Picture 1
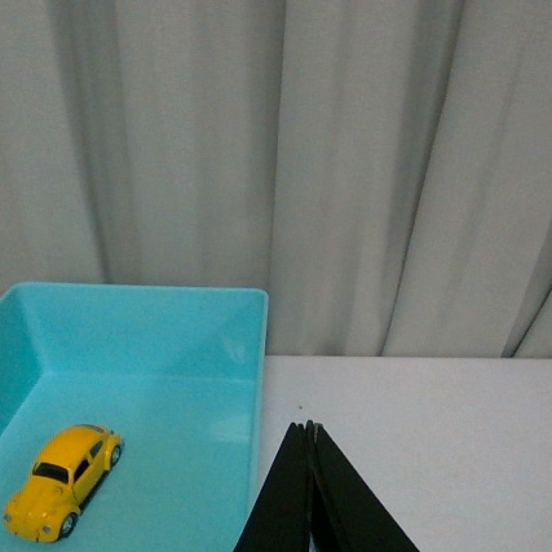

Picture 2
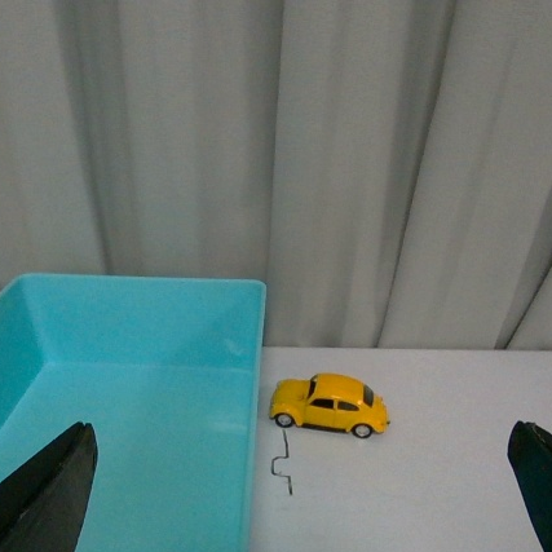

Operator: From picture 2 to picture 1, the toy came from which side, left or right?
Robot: right
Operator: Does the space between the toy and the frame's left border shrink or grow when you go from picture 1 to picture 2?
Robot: grow
